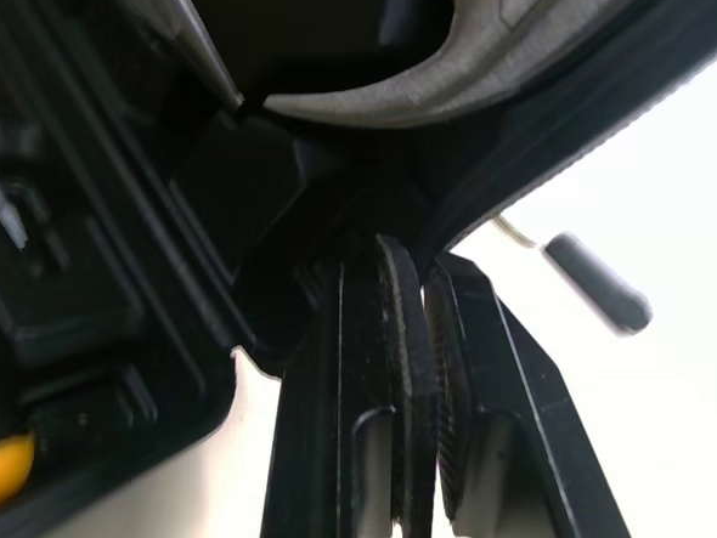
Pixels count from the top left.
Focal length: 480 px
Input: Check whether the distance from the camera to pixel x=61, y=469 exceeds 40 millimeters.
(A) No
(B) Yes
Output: (B)
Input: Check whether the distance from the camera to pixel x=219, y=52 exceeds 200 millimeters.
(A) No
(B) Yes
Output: (A)
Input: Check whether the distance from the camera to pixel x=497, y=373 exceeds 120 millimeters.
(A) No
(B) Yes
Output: (A)
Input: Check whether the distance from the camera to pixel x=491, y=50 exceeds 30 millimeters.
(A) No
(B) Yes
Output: (B)
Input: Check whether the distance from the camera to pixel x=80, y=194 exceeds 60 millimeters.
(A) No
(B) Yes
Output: (B)
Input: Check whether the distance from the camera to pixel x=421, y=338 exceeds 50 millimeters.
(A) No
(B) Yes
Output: (B)
